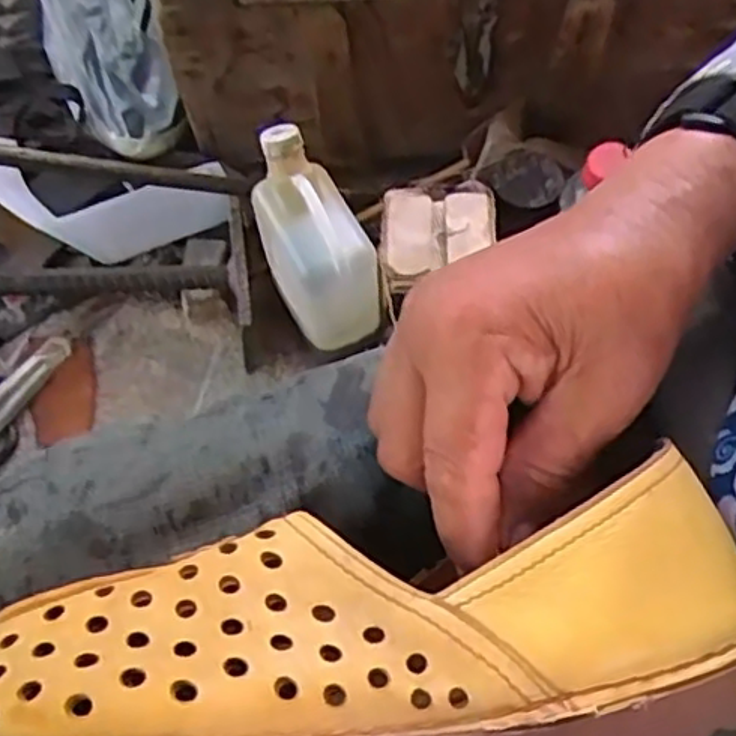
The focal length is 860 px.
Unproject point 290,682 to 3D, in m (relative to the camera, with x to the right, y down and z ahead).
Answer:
(-0.019, 0.078, 0.210)

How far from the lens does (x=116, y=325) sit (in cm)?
81.5

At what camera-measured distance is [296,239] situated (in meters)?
0.677

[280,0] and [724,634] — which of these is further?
[280,0]

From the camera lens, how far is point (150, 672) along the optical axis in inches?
8.25

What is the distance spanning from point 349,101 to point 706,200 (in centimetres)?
54.3

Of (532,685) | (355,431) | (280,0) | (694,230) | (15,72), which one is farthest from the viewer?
(15,72)

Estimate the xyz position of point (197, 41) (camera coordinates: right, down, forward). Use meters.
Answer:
(-0.134, -0.259, 0.729)

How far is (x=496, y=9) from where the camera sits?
69.0 cm

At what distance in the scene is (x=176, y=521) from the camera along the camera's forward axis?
0.272 meters

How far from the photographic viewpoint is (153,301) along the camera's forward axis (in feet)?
2.690

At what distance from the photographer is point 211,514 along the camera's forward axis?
27.3cm

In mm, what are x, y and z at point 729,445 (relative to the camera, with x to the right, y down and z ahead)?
(115, 25, 266)

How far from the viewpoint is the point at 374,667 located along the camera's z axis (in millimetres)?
216

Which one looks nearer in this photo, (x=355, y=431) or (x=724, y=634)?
(x=724, y=634)

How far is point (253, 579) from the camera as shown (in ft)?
0.767

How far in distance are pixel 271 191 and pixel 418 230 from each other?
0.420 feet

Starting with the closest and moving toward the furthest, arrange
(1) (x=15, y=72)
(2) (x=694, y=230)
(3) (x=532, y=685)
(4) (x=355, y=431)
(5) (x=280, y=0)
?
(3) (x=532, y=685)
(2) (x=694, y=230)
(4) (x=355, y=431)
(5) (x=280, y=0)
(1) (x=15, y=72)

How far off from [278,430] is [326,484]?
2.7cm

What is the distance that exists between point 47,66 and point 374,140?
0.383 m

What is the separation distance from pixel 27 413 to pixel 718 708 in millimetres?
675

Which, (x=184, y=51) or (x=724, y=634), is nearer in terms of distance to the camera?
(x=724, y=634)

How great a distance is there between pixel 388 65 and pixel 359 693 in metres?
0.613
